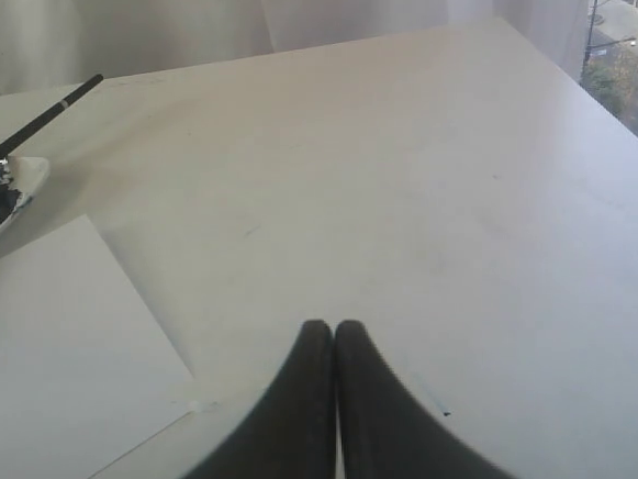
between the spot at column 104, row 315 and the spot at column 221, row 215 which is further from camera The spot at column 221, row 215.
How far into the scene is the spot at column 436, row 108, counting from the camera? Approx. 52.3 centimetres.
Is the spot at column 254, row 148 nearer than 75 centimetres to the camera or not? Yes.
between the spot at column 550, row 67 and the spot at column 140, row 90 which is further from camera The spot at column 140, row 90.
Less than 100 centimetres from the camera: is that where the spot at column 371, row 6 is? Yes.
